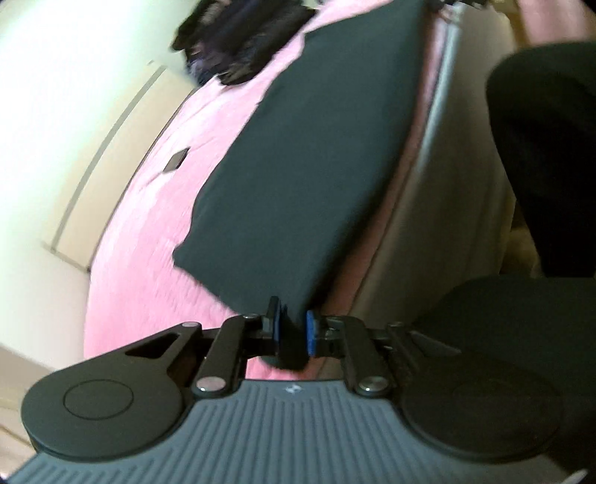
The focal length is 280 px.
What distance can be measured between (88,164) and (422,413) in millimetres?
2130

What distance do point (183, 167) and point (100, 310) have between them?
0.607m

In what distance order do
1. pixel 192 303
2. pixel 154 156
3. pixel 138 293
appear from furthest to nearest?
pixel 154 156, pixel 138 293, pixel 192 303

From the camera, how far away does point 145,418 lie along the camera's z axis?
0.045 m

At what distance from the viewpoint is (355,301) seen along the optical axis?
16.6 centimetres

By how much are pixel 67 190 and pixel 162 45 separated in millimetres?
1289

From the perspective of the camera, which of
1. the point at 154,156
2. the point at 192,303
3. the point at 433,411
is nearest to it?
the point at 433,411

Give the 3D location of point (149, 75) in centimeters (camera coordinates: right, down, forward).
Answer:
(-110.3, -126.2, 154.6)

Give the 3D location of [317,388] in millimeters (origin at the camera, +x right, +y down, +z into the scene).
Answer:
(5, 35, 62)

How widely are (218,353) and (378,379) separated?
1.86 inches

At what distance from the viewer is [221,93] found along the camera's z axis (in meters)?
0.867

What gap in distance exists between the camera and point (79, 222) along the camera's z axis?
1.475 meters

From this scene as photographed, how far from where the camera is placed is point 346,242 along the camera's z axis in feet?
0.547

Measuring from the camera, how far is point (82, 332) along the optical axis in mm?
911

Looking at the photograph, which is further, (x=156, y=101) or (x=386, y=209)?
(x=156, y=101)

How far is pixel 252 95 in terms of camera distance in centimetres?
55.4

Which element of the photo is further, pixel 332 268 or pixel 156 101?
pixel 156 101

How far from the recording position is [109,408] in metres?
0.045

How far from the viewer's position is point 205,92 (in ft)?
4.039

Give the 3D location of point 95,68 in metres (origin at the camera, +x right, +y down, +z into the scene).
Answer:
(-1.454, -1.273, 1.266)

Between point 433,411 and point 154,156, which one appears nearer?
point 433,411

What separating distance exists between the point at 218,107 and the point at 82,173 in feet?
4.693
